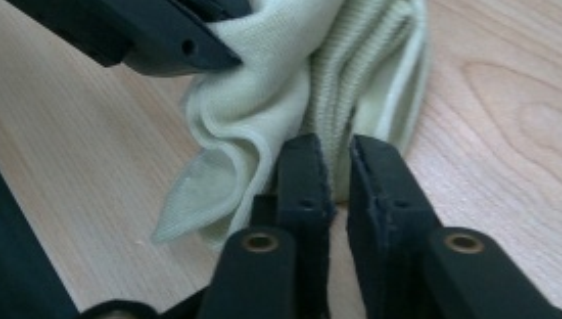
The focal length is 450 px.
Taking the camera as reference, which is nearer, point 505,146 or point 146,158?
point 505,146

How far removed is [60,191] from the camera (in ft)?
0.486

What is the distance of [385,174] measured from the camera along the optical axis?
0.077m

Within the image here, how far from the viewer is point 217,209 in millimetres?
101

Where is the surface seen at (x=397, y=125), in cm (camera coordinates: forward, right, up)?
(11.5, 3.1, 0.9)

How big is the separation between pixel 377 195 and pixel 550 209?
0.062 m

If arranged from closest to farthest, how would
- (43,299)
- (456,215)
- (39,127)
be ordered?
(456,215) < (39,127) < (43,299)

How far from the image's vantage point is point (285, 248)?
0.061 metres

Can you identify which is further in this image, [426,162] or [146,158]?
[146,158]

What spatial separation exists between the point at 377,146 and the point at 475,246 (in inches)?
1.18

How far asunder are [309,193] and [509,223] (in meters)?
0.065

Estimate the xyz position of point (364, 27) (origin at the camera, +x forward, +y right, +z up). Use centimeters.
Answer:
(10.4, 2.0, 3.1)

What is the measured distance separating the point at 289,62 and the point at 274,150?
1.8 cm

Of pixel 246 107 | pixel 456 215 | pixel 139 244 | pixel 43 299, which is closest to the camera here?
pixel 246 107

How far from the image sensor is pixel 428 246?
0.206ft

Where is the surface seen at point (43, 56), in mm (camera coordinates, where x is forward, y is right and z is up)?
(170, -90, 39)

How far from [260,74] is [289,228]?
0.035m

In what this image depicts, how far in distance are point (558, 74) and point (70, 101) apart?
156 millimetres

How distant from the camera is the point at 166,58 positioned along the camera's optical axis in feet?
0.276

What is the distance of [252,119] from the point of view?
0.094 meters

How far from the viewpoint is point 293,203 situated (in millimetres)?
69

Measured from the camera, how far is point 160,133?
5.71 inches

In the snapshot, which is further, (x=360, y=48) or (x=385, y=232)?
(x=360, y=48)
